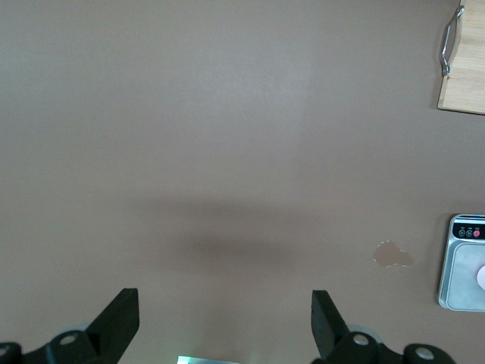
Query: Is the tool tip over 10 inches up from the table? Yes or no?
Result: yes
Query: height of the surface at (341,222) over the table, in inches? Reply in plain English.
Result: Measured up from the table, the surface at (341,222) is at 0.0 inches.
